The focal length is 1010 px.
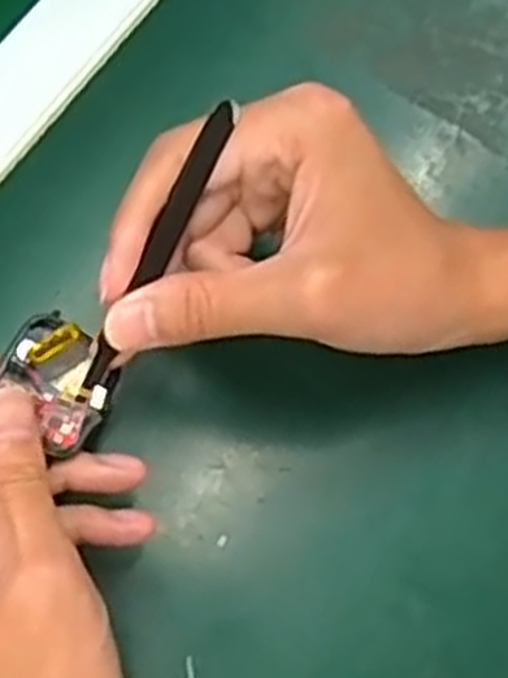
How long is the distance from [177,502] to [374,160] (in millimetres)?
147

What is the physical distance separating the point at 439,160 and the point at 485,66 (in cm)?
5.1

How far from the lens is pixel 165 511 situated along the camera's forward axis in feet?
1.239

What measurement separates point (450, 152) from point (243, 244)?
0.133 meters

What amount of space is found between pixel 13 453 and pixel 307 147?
0.131m

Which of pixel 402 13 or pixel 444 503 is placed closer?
pixel 444 503

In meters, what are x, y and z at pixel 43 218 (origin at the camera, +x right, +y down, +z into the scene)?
(-0.087, -0.050, 0.407)

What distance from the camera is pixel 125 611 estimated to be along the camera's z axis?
0.364m

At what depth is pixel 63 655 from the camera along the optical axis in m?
0.286

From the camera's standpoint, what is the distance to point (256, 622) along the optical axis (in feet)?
1.210

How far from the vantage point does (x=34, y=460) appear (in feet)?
1.028

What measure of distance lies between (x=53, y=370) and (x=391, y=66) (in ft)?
0.685

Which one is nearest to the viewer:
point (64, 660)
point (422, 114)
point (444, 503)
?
point (64, 660)

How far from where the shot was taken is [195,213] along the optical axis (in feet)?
1.069

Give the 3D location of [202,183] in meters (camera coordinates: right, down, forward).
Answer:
(-0.016, -0.049, 0.313)

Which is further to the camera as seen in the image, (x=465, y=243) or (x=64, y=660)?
(x=465, y=243)

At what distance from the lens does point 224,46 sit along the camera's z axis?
435mm

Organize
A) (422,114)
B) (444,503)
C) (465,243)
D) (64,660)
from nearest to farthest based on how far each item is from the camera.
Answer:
(64,660)
(465,243)
(444,503)
(422,114)

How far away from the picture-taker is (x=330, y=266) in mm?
303

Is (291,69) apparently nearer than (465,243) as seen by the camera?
No

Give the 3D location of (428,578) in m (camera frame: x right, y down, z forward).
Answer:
(0.063, 0.088, 0.382)

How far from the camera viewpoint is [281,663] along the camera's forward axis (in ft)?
1.200

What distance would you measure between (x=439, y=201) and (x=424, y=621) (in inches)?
6.64
